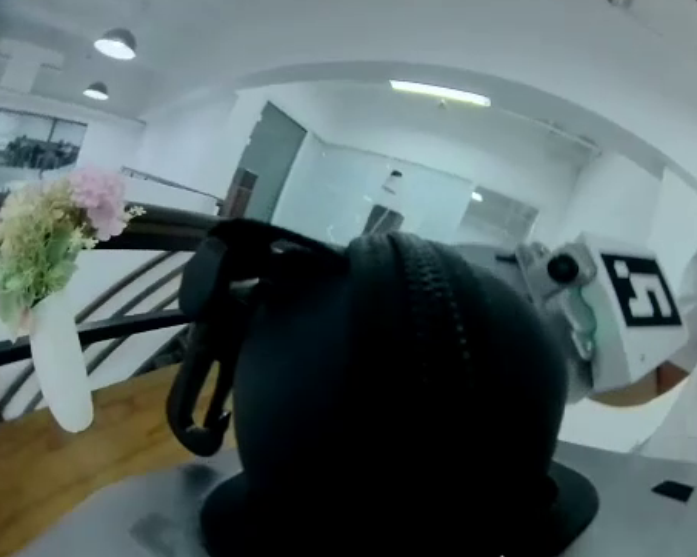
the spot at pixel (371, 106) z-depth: 316 centimeters
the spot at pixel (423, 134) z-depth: 281 centimeters
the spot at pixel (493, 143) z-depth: 239 centimeters
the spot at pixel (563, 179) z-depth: 199 centimeters
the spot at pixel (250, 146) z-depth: 275 centimeters
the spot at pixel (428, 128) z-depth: 278 centimeters
